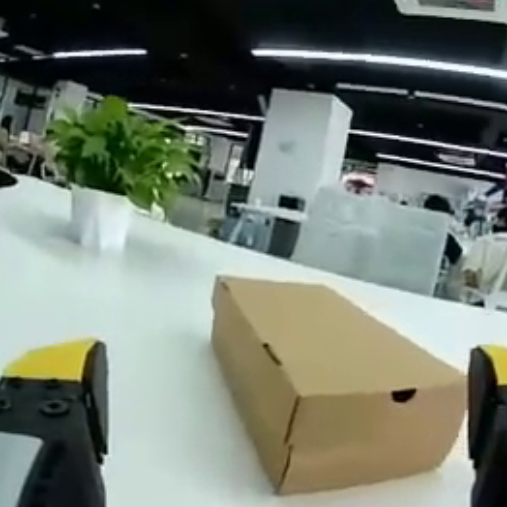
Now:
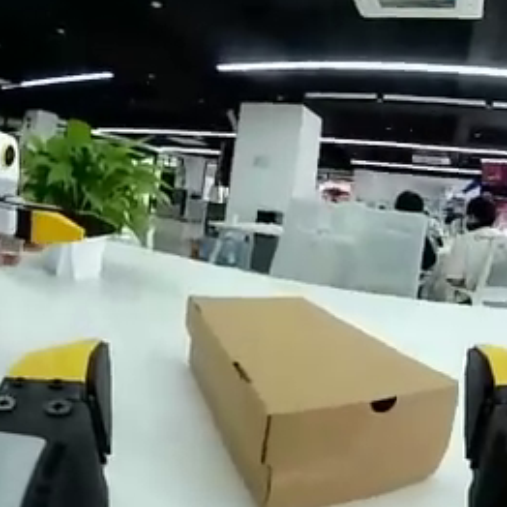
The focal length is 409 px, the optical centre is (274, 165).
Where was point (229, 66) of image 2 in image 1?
[263, 52]
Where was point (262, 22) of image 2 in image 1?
[299, 10]
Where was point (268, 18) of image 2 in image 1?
[305, 7]
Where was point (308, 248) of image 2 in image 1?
[330, 237]
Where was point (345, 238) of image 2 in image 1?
[367, 231]
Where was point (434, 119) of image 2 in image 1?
[462, 119]
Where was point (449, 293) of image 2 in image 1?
[463, 293]
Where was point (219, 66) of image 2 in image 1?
[253, 51]
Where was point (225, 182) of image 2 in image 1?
[250, 165]
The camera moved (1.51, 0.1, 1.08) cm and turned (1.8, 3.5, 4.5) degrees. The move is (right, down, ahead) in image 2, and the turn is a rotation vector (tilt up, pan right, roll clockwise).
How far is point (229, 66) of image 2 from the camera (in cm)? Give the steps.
Same point in image 1: (263, 52)
Lens distortion: small
Without the rotation = (263, 52) rotated by (-1.8, -3.5, -4.5) degrees = (230, 67)
Shift in x = 230 - 229 = 1 px, too small to triangulate
Estimated depth ≈ 458.3 cm
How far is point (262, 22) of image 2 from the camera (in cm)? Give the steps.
Same point in image 1: (299, 10)
Lens distortion: too large to triangulate
Estimated depth ≈ 360.6 cm
